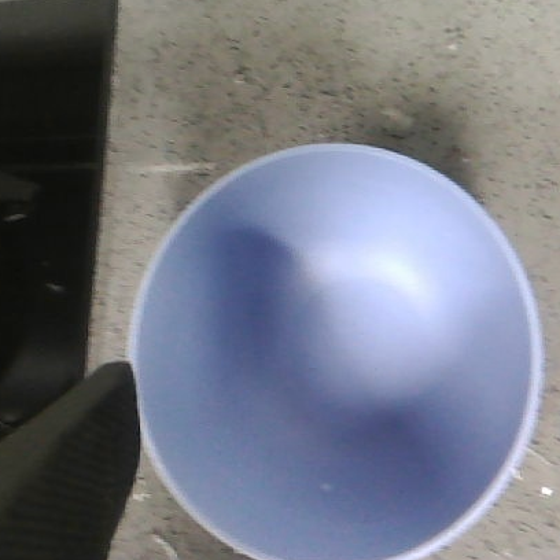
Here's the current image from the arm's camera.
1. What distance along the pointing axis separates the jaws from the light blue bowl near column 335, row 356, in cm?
16.3 centimetres
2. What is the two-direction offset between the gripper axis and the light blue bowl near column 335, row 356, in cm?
left 0.8 centimetres and down 9.2 centimetres
